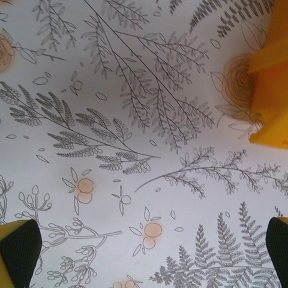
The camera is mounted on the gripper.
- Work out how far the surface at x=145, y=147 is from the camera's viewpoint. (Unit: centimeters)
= 16.4
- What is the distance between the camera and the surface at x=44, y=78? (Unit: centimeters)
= 15.2
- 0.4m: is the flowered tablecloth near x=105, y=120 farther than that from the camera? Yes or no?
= No
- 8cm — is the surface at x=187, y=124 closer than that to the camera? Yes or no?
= No
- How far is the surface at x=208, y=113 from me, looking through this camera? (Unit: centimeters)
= 16.9
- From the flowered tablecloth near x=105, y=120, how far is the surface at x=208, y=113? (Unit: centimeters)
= 7.5
